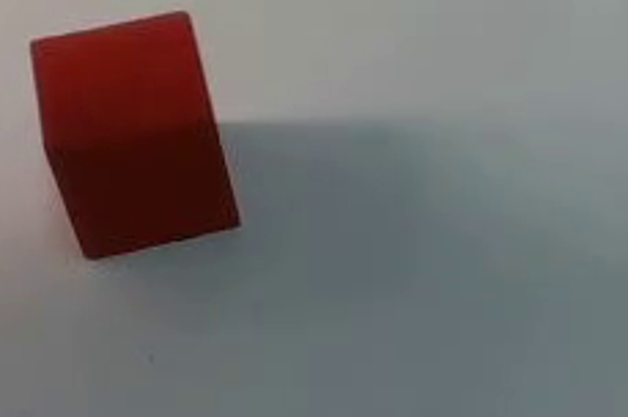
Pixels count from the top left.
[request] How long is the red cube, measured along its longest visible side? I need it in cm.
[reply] 6.6
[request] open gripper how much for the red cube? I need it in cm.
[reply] 4.7
